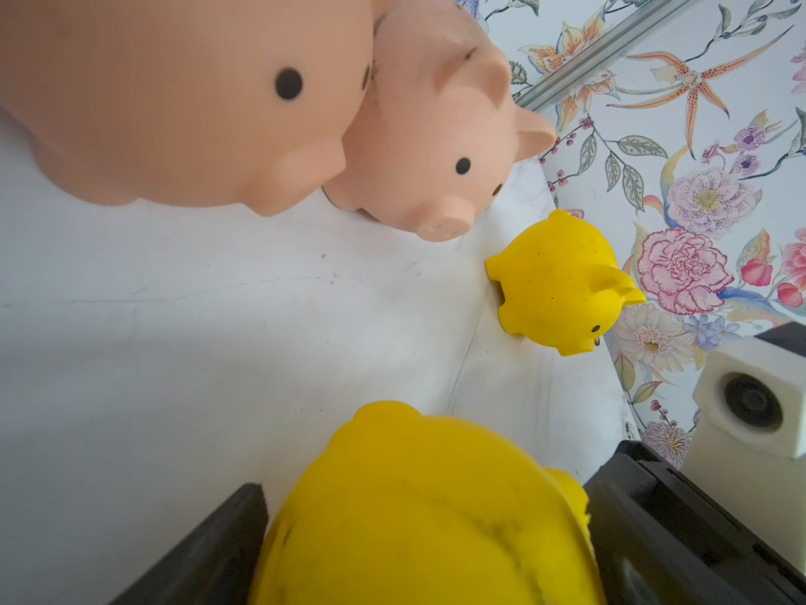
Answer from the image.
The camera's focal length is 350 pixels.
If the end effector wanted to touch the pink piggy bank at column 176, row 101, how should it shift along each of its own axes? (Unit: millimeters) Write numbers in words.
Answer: Fifty-four millimetres left, then ninety-one millimetres up, then twenty-three millimetres forward.
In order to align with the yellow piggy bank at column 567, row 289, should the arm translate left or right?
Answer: Right.
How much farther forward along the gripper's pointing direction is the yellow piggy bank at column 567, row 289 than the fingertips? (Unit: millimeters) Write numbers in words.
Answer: One hundred ninety-four millimetres.
